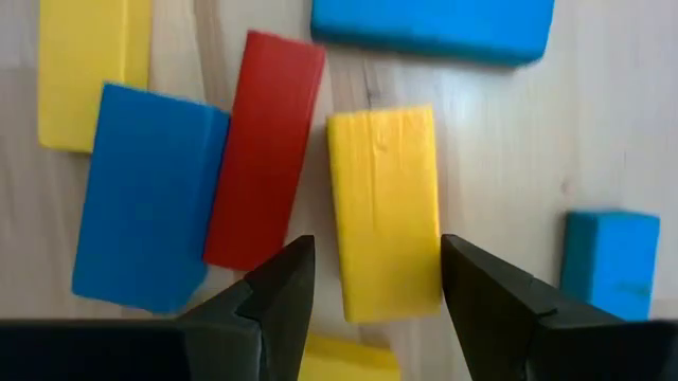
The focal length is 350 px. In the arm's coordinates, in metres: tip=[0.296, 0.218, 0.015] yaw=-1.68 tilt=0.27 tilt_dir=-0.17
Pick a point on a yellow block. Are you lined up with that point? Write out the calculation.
Yellow block: pixel (384, 210)
Where the gripper would land: (377, 251)
Gap right in the picture ≈ -0.001 m
Gap up in the picture ≈ 0.014 m
Picture right, in the arm's axes = (cos(yaw), sin(yaw)) = (cos(-1.68), sin(-1.68)) = (-0.109, -0.994)
Picture up, in the arm's axes = (-sin(yaw), cos(yaw)) = (0.994, -0.109)
Move = gap right · picture right + gap up · picture up = -0.001 · (-0.109, -0.994) + 0.014 · (0.994, -0.109) = (0.014, -0.001) m
Target = tip + move = (0.296, 0.218) + (0.014, -0.001) = (0.310, 0.217) m
Length of the move = √(0.014² + (-0.001)²) = 0.014 m
Lined up (within 0.02 m)? 0.014 < 0.02, so yes
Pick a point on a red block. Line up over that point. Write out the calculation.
Red block: pixel (263, 146)
Where the gripper would land: (377, 251)
Gap right in the picture ≈ -0.036 m
Gap up in the picture ≈ 0.032 m
Picture right, in the arm's axes = (cos(yaw), sin(yaw)) = (cos(-1.68), sin(-1.68)) = (-0.109, -0.994)
Picture up, in the arm's axes = (-sin(yaw), cos(yaw)) = (0.994, -0.109)
Move = gap right · picture right + gap up · picture up = -0.036 · (-0.109, -0.994) + 0.032 · (0.994, -0.109) = (0.036, 0.032) m
Target = tip + move = (0.296, 0.218) + (0.036, 0.032) = (0.332, 0.250) m
Length of the move = √(0.036² + 0.032²) = 0.048 m
Lined up before moving (within 0.02 m)? 0.048 ≥ 0.02, so no
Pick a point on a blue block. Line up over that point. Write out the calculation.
Blue block: pixel (143, 198)
Where the gripper would land: (377, 251)
Gap right in the picture ≈ -0.066 m
Gap up in the picture ≈ 0.018 m
Picture right, in the arm's axes = (cos(yaw), sin(yaw)) = (cos(-1.68), sin(-1.68)) = (-0.109, -0.994)
Picture up, in the arm's axes = (-sin(yaw), cos(yaw)) = (0.994, -0.109)
Move = gap right · picture right + gap up · picture up = -0.066 · (-0.109, -0.994) + 0.018 · (0.994, -0.109) = (0.025, 0.064) m
Target = tip + move = (0.296, 0.218) + (0.025, 0.064) = (0.321, 0.282) m
Length of the move = √(0.025² + 0.064²) = 0.069 m
Lined up before moving (within 0.02 m)? 0.069 ≥ 0.02, so no
